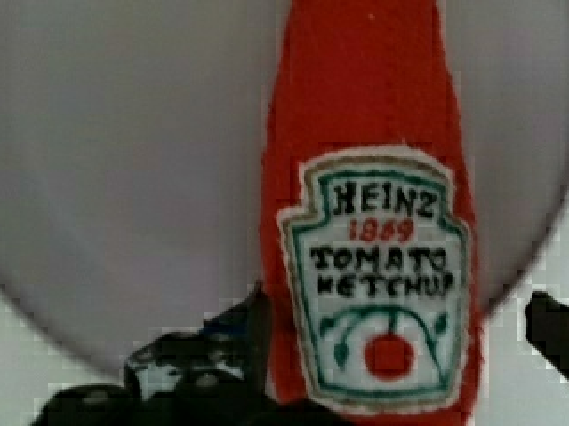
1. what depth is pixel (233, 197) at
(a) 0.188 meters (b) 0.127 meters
(a)
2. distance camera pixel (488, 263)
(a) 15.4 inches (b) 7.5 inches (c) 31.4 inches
(b)
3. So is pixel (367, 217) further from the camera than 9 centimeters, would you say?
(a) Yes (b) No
(a)
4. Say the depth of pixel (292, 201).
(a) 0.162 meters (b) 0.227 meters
(a)
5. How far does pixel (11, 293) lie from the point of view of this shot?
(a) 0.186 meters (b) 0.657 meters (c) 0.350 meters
(a)
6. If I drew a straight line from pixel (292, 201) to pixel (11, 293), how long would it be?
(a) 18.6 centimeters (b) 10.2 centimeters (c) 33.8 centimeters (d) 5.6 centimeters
(b)
